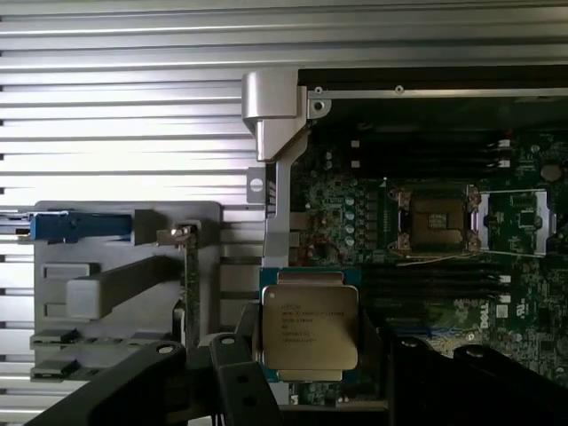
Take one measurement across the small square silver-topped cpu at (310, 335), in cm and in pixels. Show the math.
Real size ≈ 3.4 cm
Opposite edges: (310, 286), (310, 369)
Size in pixels = 369 − 286 = 83 px
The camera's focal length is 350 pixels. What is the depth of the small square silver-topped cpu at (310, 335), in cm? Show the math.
Depth = focal length × real size ÷ size in pixels = 350 × 3.4 ÷ 83 = 14.3 cm
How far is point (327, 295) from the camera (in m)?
0.145
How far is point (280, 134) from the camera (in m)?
0.224
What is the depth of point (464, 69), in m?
0.213
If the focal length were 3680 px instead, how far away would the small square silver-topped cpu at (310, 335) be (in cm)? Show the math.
Depth = focal length × real size ÷ size in pixels = 3680 × 3.4 ÷ 83 = 150.7 cm
